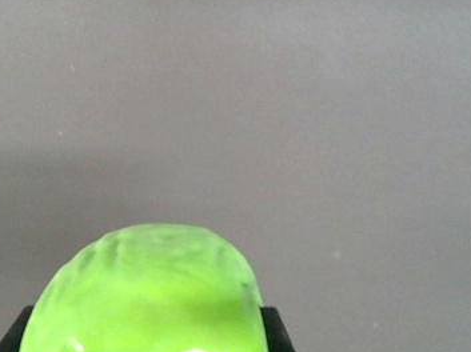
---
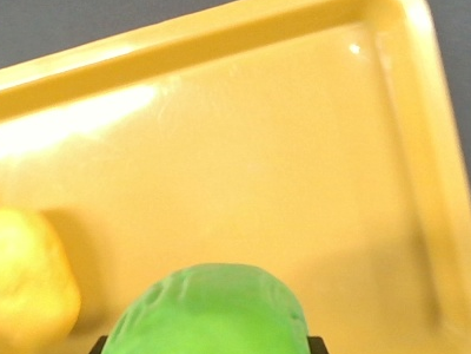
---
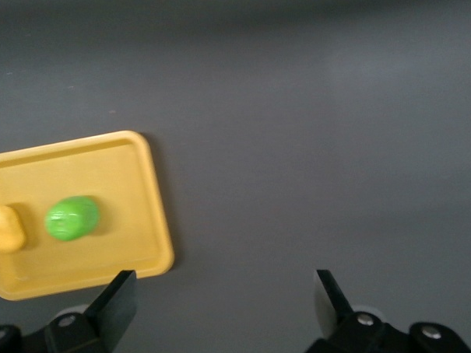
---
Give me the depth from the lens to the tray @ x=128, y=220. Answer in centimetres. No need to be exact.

55

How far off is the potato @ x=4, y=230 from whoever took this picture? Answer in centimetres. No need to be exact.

50

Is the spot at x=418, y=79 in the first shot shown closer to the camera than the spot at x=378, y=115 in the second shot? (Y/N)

N.

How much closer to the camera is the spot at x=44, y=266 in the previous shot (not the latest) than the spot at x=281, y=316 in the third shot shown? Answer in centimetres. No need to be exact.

32

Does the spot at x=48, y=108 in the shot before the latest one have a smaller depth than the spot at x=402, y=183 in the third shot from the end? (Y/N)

Y.

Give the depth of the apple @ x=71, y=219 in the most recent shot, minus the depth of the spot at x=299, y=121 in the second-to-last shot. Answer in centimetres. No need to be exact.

18

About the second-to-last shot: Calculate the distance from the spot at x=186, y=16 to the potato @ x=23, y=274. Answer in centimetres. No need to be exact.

18

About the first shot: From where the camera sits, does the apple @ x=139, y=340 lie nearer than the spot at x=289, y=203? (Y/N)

Y.

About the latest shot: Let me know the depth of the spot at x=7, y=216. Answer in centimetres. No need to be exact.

51

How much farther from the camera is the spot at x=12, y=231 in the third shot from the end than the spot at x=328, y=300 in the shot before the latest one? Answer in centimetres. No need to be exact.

19

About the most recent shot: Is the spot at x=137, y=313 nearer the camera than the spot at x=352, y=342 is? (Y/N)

N.

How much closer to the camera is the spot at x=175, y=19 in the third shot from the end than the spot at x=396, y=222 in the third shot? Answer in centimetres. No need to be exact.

11

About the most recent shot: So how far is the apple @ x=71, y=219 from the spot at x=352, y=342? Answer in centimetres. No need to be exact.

49

